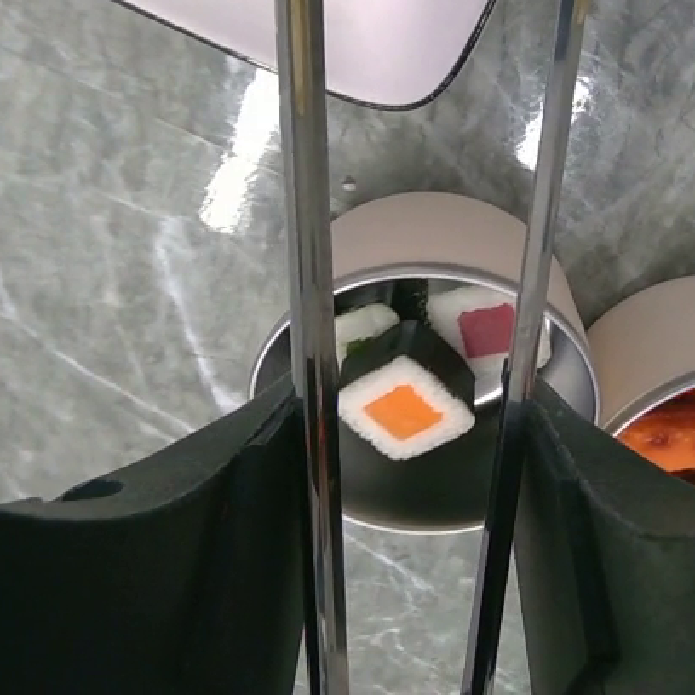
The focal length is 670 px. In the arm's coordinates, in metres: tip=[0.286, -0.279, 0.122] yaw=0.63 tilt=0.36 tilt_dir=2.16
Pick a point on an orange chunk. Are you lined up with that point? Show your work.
Orange chunk: pixel (401, 413)
Spot straight below the gripper: (424, 259)
Error right in the image ≈ -0.009 m
Error up in the image ≈ -0.064 m
Image right, in the arm's axes = (cos(yaw), sin(yaw)) = (cos(0.63), sin(0.63)) = (0.808, 0.589)
Image up, in the arm's axes = (-sin(yaw), cos(yaw)) = (-0.589, 0.808)
Move = error right × image right + error up × image up = -0.009 × (0.808, 0.589) + (-0.064) × (-0.589, 0.808) = (0.030, -0.057) m
New position = tip + move = (0.286, -0.279) + (0.030, -0.057) = (0.316, -0.336) m
Distance to move = √(0.030² + (-0.057)²) = 0.064 m
Lined up (within 0.02 m)? 0.064 ≥ 0.02, so no
